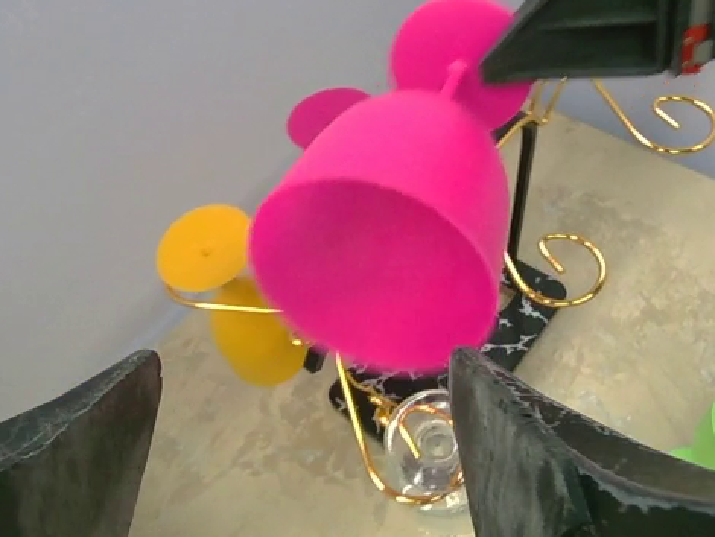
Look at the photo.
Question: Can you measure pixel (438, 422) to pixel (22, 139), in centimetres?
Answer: 41.8 centimetres

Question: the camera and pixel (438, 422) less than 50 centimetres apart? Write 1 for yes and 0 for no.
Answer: 1

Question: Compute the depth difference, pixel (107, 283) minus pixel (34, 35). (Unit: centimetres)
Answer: 17.9 centimetres

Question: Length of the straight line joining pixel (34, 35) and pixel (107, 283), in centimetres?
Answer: 27.1 centimetres

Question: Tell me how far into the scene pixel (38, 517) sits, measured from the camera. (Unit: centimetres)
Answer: 8.6 centimetres

